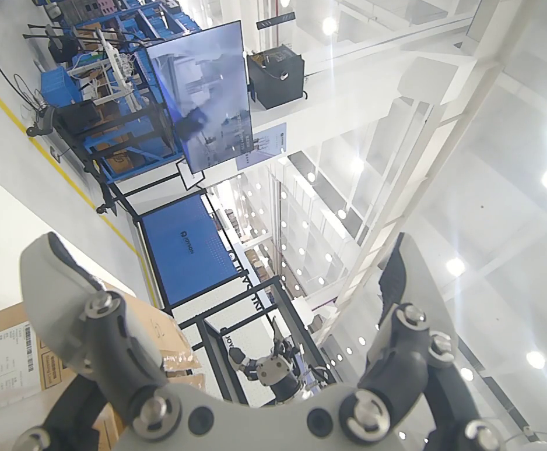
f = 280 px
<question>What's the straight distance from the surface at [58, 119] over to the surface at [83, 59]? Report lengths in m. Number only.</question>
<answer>1.487</answer>
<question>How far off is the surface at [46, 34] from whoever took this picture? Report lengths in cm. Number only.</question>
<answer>288.8</answer>
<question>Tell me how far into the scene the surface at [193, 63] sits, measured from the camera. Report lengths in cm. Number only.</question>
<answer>230.5</answer>
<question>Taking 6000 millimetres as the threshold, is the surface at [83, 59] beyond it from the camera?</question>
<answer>No.</answer>
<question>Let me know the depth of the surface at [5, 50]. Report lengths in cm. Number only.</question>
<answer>200.7</answer>
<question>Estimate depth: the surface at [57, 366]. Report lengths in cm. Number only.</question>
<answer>23.6</answer>
